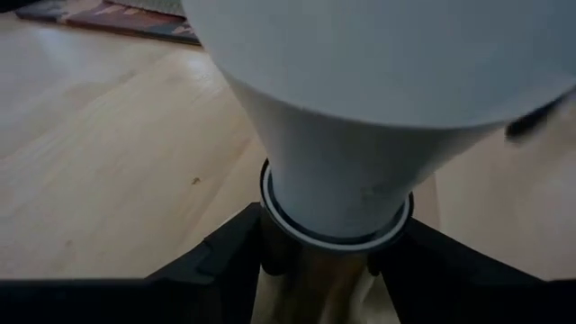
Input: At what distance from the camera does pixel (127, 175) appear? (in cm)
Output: That's 17.1 cm.
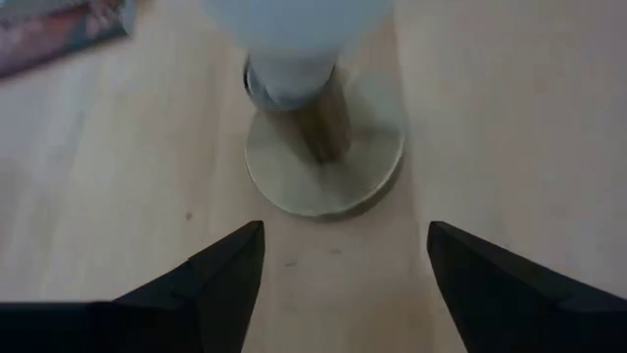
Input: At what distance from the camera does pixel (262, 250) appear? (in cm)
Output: That's 10.3 cm.
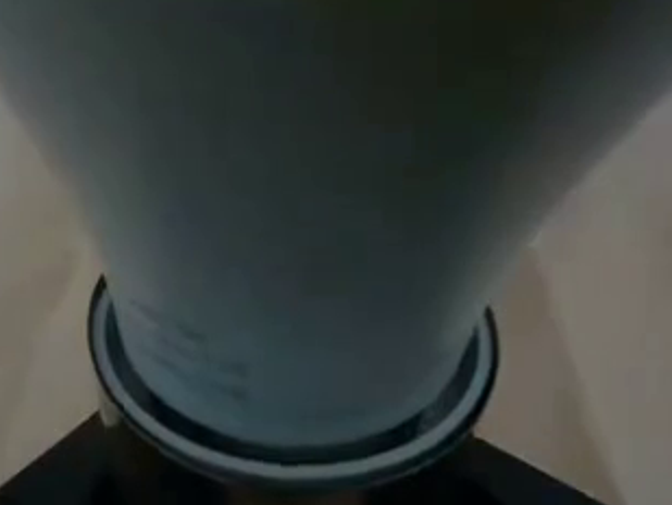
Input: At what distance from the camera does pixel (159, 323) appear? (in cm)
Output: That's 6.0 cm.
